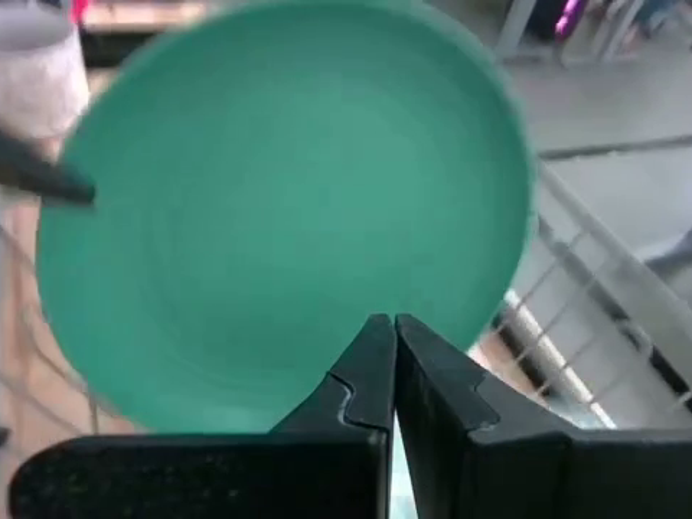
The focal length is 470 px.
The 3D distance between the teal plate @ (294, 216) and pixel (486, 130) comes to 11 cm.
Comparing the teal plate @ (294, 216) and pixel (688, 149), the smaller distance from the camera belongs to the teal plate @ (294, 216).
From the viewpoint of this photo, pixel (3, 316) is 34 cm away.
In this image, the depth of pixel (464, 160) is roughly 24 cm.
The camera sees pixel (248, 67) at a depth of 19 cm.
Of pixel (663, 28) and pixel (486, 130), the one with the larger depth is pixel (663, 28).
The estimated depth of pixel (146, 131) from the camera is 18 cm.
